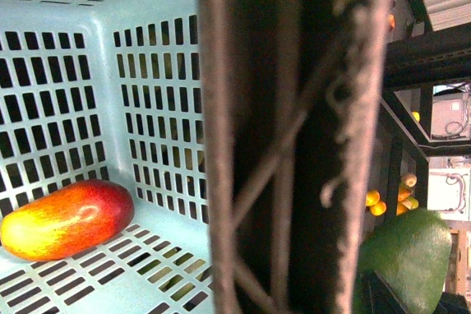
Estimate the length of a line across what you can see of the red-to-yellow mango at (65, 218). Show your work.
Real span ≈ 5.7 cm
Edge pixels: (54, 192), (79, 251)
Span in the image = √((79 − 54)² + (251 − 192)²) = 64 px
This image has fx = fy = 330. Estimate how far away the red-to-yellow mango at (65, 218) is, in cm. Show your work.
Depth = focal length × real span / span in the image = 330 × 5.7 / 64 = 29.4 cm
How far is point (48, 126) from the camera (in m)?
0.285
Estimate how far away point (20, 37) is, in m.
0.250
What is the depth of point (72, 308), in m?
0.249
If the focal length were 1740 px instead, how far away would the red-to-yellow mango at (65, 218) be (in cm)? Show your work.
Depth = focal length × real span / span in the image = 1740 × 5.7 / 64 = 155.0 cm
